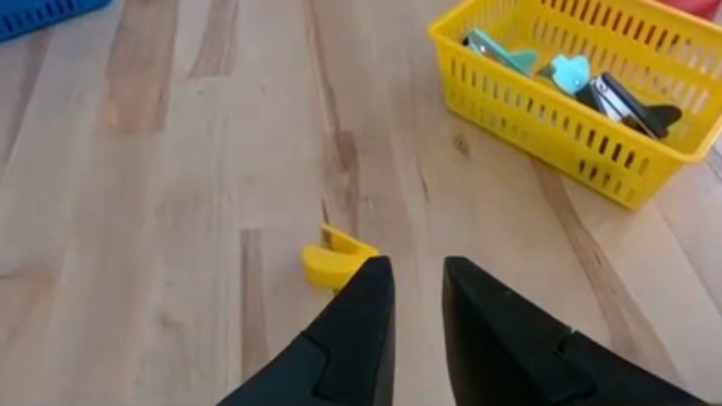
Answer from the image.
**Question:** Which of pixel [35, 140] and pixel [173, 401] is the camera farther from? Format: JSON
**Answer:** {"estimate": "pixel [35, 140]"}

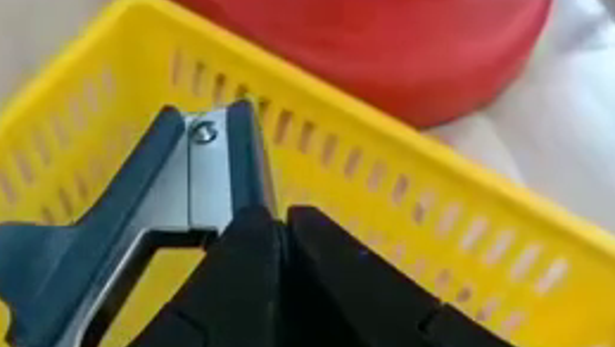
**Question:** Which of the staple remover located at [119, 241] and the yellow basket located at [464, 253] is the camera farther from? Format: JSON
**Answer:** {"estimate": "yellow basket"}

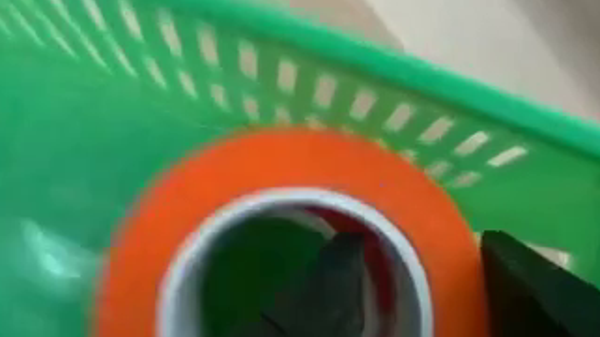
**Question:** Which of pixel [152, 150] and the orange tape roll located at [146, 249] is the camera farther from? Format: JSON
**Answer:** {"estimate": "pixel [152, 150]"}

